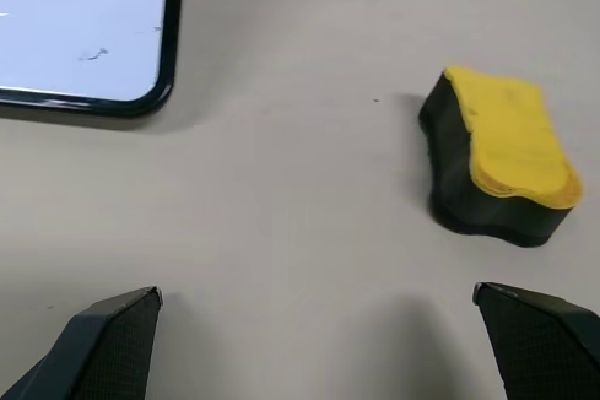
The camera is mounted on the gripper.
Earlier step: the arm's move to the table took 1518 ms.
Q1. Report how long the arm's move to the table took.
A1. The arm's move to the table took 1518 ms.

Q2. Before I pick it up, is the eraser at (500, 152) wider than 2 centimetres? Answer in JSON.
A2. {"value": true}

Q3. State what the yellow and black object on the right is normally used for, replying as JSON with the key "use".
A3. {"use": "wiping marks off a whiteboard"}

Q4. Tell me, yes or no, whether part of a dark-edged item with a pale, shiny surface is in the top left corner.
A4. Yes, part of such an item is in the top left corner.

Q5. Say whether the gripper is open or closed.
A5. It is open.

